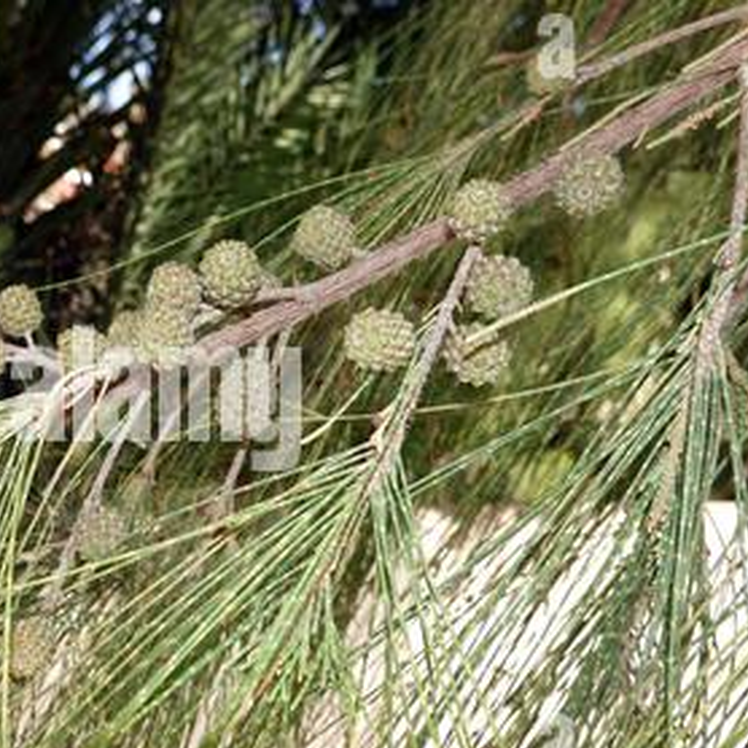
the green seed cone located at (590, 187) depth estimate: 525 mm
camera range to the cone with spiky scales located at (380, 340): 489 mm
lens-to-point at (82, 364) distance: 508 mm
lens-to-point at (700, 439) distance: 488 mm
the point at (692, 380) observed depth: 496 mm
